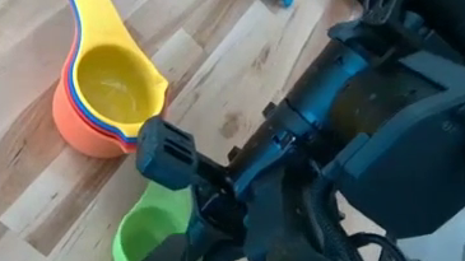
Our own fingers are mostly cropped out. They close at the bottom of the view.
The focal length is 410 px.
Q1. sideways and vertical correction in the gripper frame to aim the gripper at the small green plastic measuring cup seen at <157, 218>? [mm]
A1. Left 41 millimeters, down 87 millimeters

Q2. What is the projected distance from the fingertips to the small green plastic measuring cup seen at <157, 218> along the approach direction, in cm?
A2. 20.8 centimeters

